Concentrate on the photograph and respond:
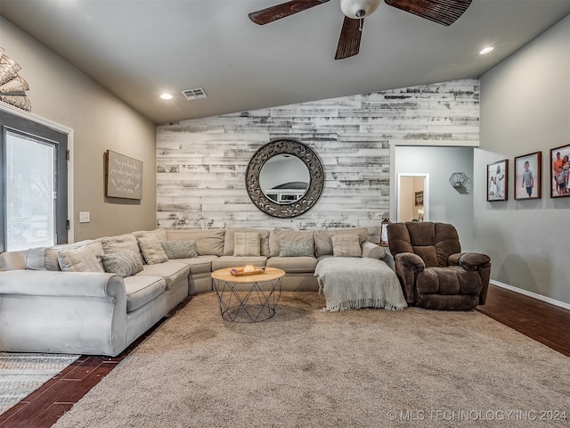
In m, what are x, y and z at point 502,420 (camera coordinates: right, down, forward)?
(1.15, 1.09, 1.57)

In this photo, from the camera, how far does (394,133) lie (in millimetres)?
5066

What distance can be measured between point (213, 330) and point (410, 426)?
1808mm

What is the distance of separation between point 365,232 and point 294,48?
2.81 metres

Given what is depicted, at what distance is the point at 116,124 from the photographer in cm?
405

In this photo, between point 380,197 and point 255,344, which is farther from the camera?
point 380,197

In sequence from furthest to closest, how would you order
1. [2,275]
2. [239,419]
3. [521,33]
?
[521,33], [2,275], [239,419]

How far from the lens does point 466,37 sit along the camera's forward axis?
3.62m

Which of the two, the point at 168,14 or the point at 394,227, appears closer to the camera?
the point at 168,14

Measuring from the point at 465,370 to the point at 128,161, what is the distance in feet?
14.8

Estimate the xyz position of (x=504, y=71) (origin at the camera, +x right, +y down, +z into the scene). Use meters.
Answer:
(3.29, -2.13, 4.45)

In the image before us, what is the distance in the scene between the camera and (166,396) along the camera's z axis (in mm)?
1763

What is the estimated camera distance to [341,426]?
1.51m

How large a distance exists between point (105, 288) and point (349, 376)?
1837mm

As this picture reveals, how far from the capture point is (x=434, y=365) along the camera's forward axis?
6.97ft

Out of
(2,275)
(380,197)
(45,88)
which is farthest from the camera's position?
(380,197)

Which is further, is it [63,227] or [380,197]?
[380,197]

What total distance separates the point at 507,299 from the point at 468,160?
12.6 feet

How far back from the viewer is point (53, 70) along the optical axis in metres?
2.93

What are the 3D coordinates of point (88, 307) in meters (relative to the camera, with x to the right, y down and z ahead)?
(-1.48, 0.70, 2.24)

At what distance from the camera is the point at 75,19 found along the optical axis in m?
2.47

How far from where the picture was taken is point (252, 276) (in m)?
2.97

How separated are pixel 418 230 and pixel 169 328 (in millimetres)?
3183
